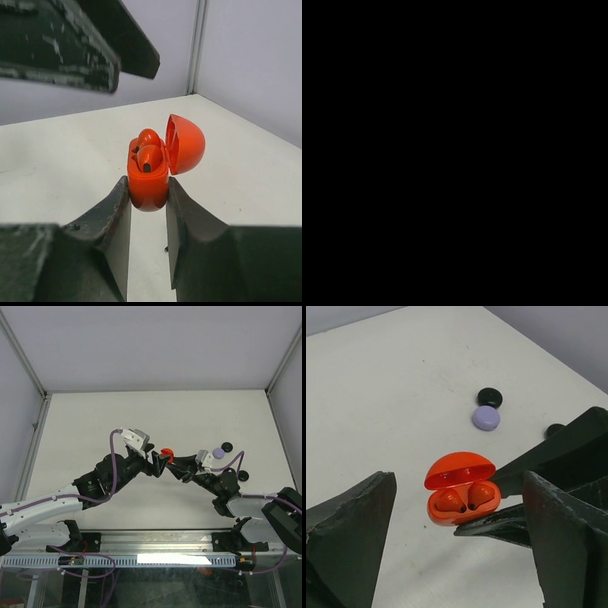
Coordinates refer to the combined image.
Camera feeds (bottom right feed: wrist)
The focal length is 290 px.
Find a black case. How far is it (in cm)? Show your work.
Location: (490, 397)
Edges: (478, 395), (501, 399)
Apparent span = √((501 − 478)² + (399 − 395)²) = 23 px
True span ≈ 4.6 cm
Distance from the camera = focal length × true span ÷ apparent span = 290 × 4.6 ÷ 23 = 58.0 cm
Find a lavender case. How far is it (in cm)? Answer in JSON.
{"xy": [486, 418], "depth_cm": 51.2}
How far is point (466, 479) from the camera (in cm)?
18.5
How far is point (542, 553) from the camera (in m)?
0.114
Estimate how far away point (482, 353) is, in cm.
65.5
